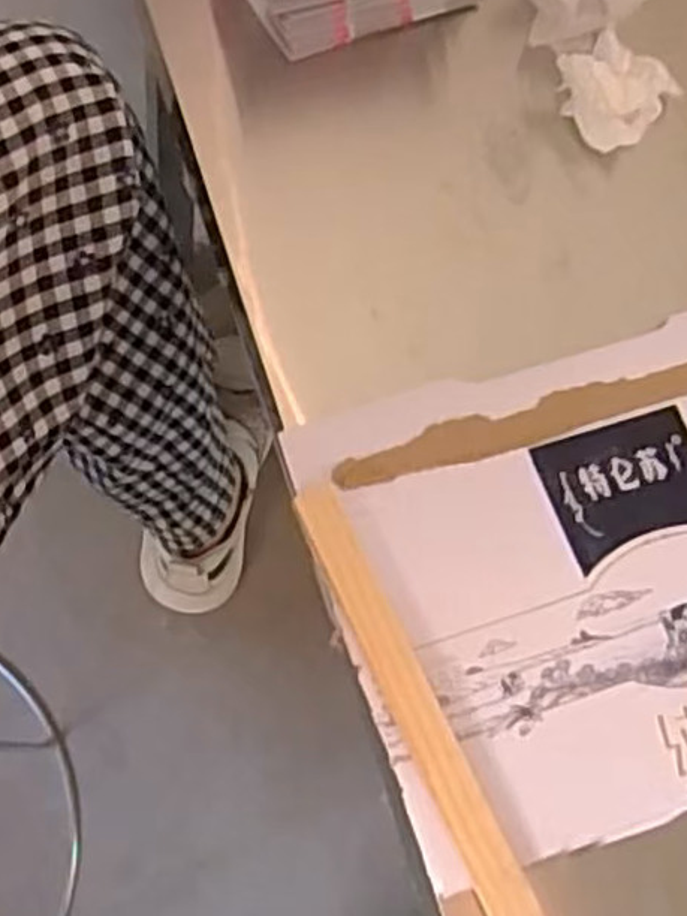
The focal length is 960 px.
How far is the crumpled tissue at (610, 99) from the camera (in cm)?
46.9
